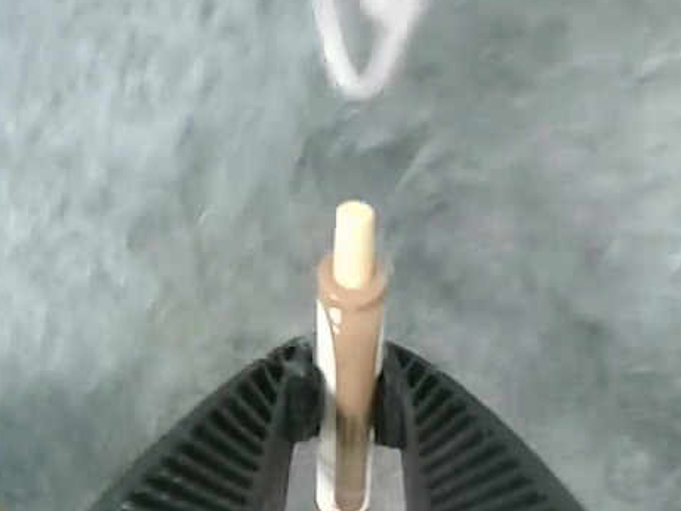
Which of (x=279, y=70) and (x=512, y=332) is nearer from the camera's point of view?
(x=512, y=332)

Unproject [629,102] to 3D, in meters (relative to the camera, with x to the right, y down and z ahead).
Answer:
(0.104, -0.055, 0.232)

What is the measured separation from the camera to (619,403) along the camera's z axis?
0.704 ft

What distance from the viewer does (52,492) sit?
0.786 ft

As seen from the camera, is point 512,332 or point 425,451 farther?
point 512,332

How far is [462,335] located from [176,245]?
4.30 inches

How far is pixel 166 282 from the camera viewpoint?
0.816 ft

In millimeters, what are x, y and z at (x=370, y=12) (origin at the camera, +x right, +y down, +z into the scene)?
(12, -96, 263)

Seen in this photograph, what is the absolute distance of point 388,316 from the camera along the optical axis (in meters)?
0.232

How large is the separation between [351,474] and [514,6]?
19.7cm

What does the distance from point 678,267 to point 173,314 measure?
0.177 metres

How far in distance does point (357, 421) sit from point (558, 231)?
0.129 meters

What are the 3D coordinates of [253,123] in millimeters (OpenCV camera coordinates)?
(-33, -50, 258)

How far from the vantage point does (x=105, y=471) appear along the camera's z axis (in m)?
0.238

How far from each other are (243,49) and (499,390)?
0.163 metres

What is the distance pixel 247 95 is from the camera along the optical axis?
26.3 cm

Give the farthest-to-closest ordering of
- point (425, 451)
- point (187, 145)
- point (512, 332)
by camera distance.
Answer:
point (187, 145), point (512, 332), point (425, 451)

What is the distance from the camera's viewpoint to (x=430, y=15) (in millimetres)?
260

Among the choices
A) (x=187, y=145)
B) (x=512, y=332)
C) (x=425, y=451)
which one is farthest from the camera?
(x=187, y=145)

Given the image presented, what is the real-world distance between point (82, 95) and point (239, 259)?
0.314ft

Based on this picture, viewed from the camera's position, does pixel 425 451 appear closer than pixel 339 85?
Yes

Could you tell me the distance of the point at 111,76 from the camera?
0.897 feet

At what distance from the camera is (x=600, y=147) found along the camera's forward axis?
0.753 ft
